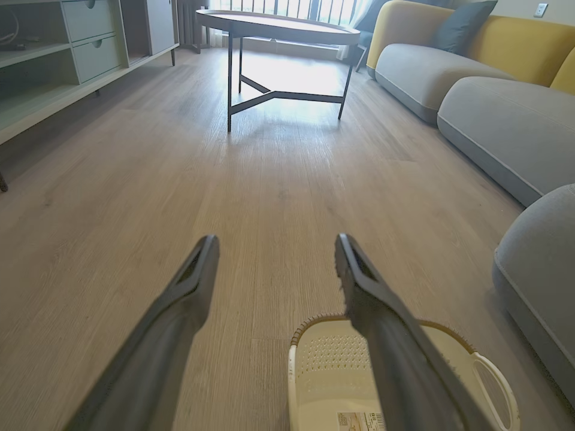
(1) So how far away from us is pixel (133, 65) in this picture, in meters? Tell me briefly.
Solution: Estimated at 1.527 metres.
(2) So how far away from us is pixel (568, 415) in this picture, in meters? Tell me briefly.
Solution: Estimated at 0.533 metres.
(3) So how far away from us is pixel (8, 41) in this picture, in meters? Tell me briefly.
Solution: Estimated at 0.917 metres.
